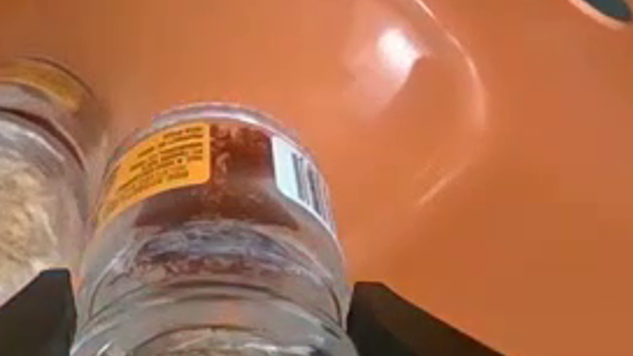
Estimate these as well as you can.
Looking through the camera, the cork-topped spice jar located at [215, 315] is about 9 centimeters away.
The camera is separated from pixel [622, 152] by 15 centimeters.
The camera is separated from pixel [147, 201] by 10 centimeters.
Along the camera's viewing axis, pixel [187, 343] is 9 centimeters out.
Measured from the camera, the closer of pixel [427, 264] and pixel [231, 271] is pixel [231, 271].
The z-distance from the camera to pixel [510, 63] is 18 centimeters.
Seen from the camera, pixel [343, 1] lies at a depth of 18 centimeters.
